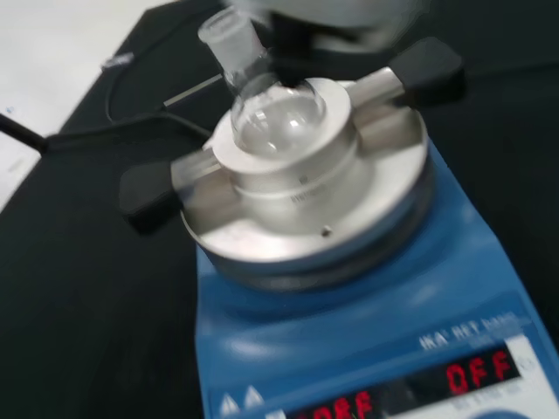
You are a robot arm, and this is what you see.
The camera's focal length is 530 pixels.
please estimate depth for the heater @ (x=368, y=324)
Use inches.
10.6 in.
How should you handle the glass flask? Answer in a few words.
Grip its neck gently
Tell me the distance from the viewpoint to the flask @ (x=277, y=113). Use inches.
10.5 in.
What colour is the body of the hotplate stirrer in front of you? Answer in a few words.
Blue
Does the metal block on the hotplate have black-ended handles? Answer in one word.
Yes
